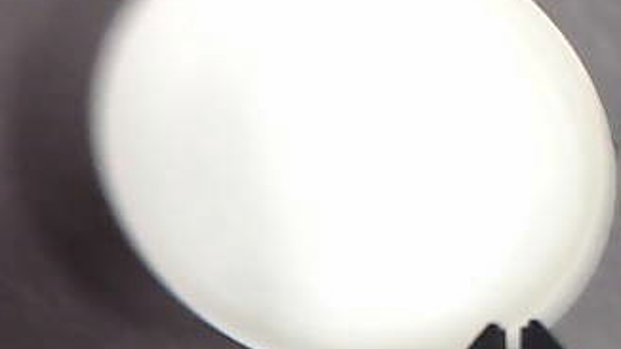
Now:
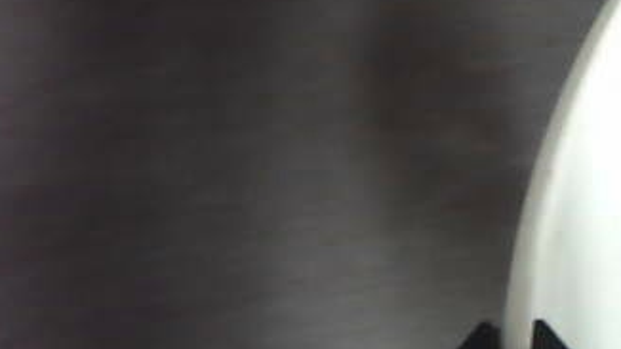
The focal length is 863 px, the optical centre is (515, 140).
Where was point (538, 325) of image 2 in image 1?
on the gripper
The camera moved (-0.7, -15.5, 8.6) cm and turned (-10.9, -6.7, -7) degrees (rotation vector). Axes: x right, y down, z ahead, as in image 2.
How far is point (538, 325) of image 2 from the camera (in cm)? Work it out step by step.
In image 1: it moves with the camera, so can't triangulate
Depth by eye ≈ 11.5 cm
